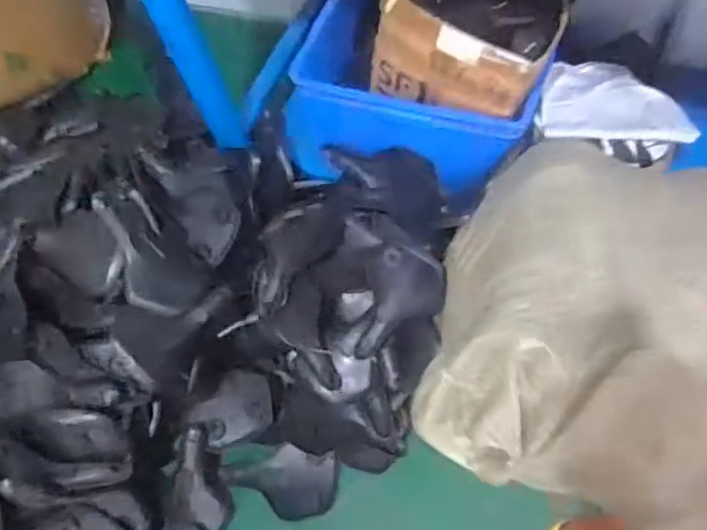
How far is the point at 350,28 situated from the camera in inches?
57.15

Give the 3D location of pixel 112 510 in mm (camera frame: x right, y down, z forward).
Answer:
(-420, 447, 1151)

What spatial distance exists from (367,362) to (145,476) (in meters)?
0.46

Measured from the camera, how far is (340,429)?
1.24 meters

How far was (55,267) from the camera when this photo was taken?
1179 millimetres

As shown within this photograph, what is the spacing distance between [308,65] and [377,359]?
732mm

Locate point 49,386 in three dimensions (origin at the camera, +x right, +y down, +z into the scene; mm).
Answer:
(-542, 227, 1200)

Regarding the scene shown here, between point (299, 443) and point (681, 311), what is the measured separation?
2.604ft

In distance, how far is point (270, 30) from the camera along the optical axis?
220.3 centimetres

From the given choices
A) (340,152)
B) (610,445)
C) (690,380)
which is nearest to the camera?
(690,380)

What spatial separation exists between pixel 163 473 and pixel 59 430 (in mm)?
212

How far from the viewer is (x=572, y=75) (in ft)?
4.10

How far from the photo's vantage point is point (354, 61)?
1504 millimetres

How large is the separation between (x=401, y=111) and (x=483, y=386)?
0.62m

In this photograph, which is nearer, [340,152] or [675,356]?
[675,356]

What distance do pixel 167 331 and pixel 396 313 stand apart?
43.6 cm

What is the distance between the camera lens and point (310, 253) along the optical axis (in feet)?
4.00

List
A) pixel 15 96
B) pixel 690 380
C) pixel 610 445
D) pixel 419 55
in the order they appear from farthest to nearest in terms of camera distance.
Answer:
pixel 15 96
pixel 419 55
pixel 610 445
pixel 690 380

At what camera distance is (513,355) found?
84.3 centimetres

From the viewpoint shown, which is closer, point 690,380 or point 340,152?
point 690,380

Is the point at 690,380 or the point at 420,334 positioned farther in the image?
the point at 420,334

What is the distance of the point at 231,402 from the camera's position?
4.035 ft

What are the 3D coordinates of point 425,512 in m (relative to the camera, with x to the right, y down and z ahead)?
(0.157, 0.512, 1.194)
